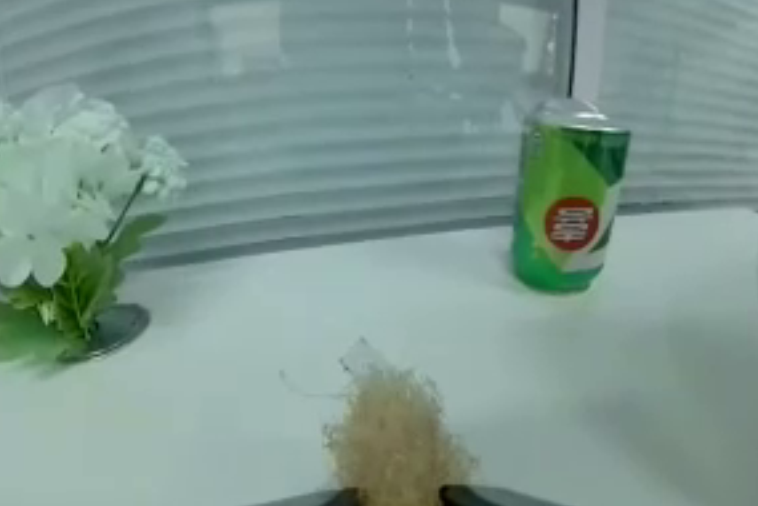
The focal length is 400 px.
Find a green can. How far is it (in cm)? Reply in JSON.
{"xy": [570, 153], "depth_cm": 21.5}
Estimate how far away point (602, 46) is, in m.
0.339
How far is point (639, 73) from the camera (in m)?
0.383
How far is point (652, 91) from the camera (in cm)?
39.8
